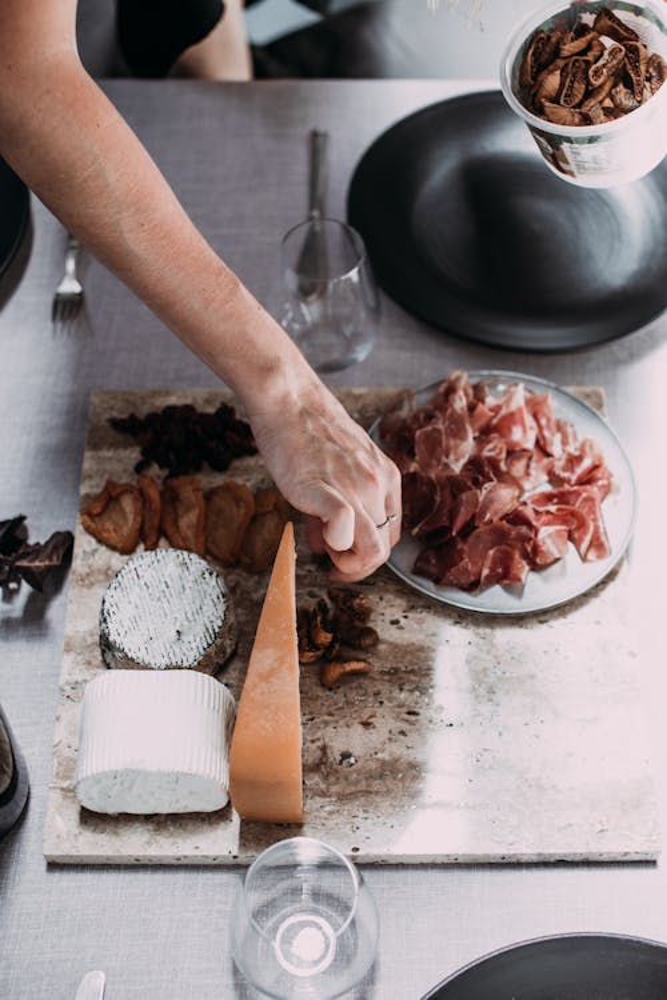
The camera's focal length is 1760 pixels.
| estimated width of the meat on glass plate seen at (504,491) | 170 millimetres |
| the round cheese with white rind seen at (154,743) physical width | 89 millimetres |
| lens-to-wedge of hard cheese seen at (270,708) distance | 941 millimetres |
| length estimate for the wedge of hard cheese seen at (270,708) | 161 millimetres |
